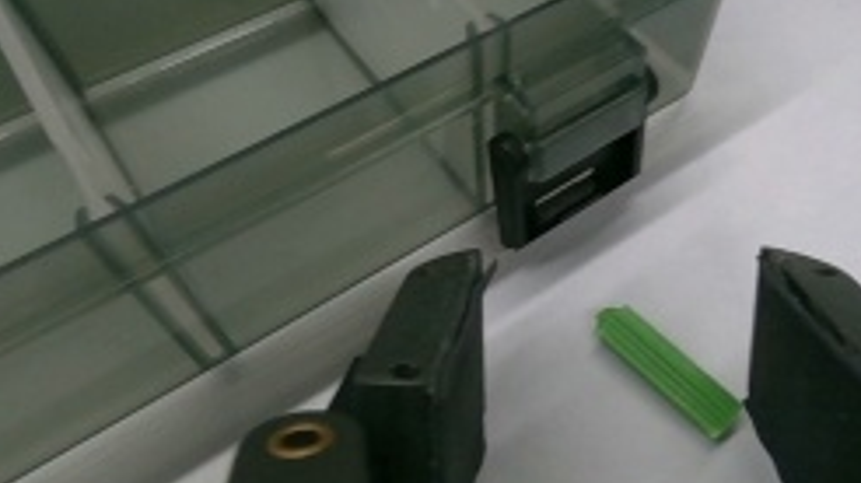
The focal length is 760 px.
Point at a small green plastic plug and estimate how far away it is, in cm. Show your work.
Pixel: (666, 372)
Opposite edges: (602, 312), (732, 428)
Size in pixels = sqrt((732 - 602)^2 + (428 - 312)^2) = 174 px
Real size ≈ 2.6 cm
Distance from the camera = focal length * real size / size in pixels = 760 * 2.6 / 174 = 11.4 cm
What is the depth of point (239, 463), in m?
0.06
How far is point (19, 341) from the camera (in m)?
0.08
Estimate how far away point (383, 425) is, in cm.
7.0
